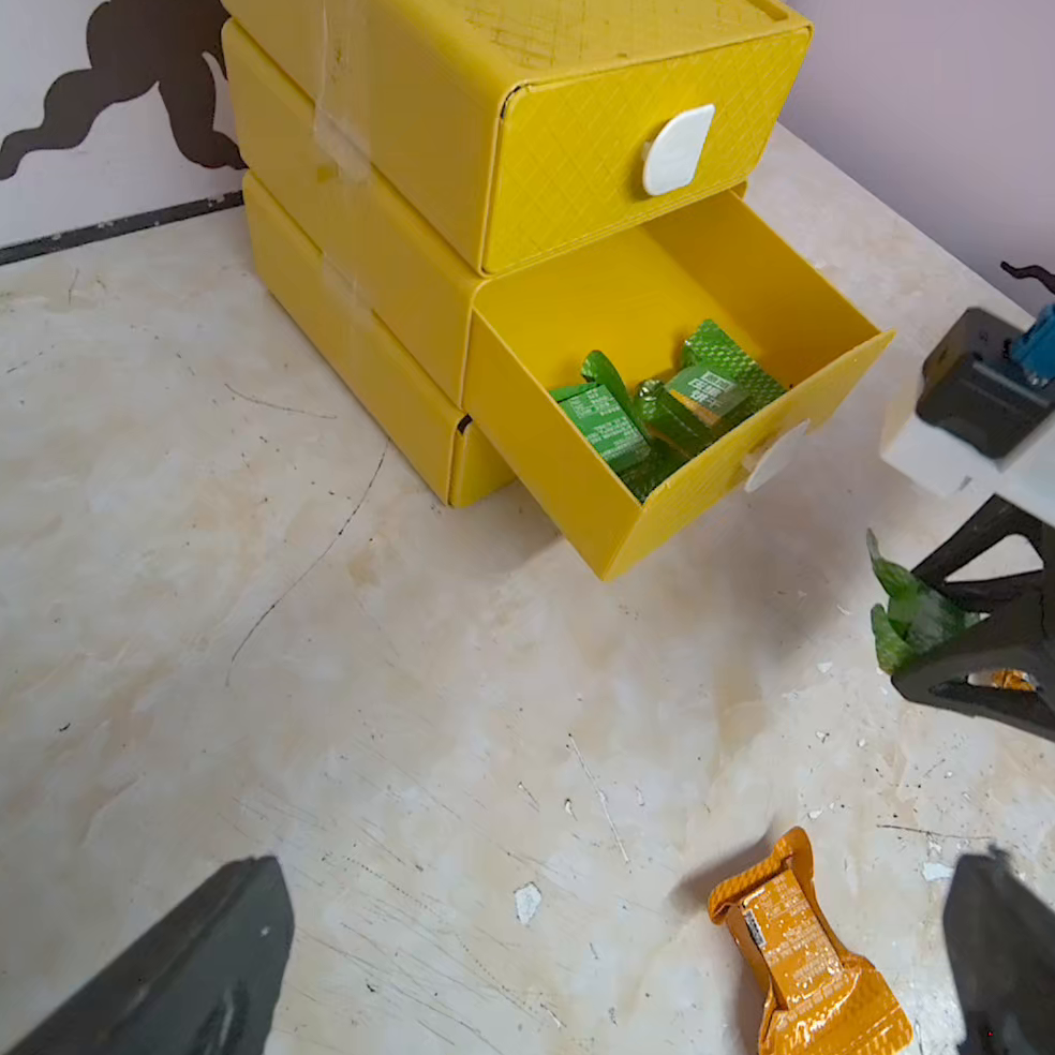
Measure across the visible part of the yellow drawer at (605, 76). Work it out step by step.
Real size ≈ 22.9 cm
Endpoints: (288, 76), (796, 76)
Size in the image = 796 - 288 = 508 px
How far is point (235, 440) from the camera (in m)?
0.389
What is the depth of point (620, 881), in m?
0.314
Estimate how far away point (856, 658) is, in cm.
41.1
